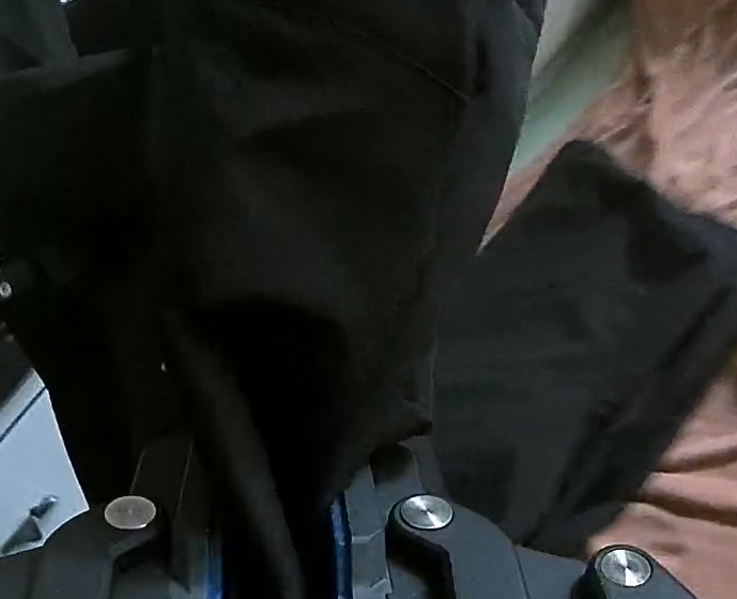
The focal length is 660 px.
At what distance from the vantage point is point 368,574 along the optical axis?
3.12 inches

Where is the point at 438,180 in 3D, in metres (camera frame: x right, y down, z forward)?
(0.009, -0.016, 0.088)

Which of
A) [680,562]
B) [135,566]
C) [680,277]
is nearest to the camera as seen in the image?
[135,566]

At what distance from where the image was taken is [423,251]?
0.090 metres

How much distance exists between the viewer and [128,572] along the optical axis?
7.7cm

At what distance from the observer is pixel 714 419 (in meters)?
0.385

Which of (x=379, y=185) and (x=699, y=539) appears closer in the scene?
(x=379, y=185)

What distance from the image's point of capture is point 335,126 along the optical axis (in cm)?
8.6

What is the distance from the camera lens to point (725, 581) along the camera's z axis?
0.313 m

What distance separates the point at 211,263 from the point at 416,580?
1.97 inches

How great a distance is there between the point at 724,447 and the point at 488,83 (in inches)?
14.67

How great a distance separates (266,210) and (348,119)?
16mm

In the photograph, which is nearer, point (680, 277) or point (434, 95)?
point (434, 95)

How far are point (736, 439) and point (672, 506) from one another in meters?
0.057

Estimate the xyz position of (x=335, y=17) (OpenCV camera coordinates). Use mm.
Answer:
(-4, -38, 84)

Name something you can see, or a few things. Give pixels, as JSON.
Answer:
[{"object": "folded black garment", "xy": [594, 310]}]

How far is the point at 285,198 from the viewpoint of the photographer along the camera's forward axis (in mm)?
88

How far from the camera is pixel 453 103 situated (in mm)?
85
